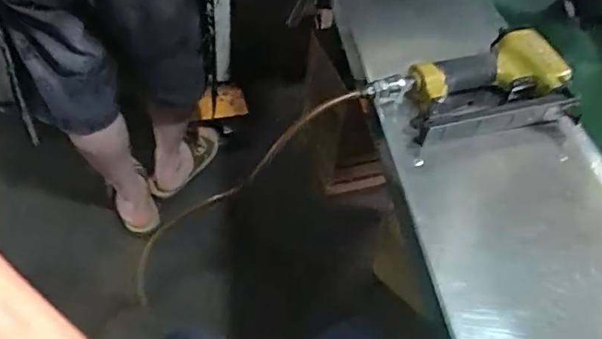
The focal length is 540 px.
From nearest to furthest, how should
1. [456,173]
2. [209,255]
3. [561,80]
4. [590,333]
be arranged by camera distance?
[590,333] → [456,173] → [561,80] → [209,255]

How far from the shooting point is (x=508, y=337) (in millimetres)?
438

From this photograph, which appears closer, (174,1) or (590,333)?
(590,333)

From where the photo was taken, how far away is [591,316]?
1.508ft

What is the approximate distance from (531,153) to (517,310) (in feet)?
0.664

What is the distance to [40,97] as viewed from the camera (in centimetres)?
96.7

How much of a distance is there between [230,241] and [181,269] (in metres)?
0.142

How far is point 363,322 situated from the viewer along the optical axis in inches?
51.15

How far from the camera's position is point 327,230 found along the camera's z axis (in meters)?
1.378

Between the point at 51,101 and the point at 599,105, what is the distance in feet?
3.324

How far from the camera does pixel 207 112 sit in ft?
4.781

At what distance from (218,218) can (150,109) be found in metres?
0.369

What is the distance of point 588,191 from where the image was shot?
575 mm

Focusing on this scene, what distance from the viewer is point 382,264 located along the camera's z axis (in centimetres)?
133.0

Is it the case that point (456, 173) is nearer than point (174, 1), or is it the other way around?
point (456, 173)

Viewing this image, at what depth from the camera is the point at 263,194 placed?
1395mm

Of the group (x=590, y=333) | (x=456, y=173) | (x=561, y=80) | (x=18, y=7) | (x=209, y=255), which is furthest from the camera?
(x=209, y=255)

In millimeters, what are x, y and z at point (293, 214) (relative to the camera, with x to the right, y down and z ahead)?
(-21, 115, 1392)

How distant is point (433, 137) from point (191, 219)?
0.951 metres

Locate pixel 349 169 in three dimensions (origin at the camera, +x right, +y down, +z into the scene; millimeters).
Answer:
(127, -1, 1449)

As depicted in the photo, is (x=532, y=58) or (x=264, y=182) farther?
(x=264, y=182)

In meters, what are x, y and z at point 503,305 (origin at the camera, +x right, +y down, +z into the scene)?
(0.165, 0.111, 0.457)

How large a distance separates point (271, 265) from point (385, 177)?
1.257 ft
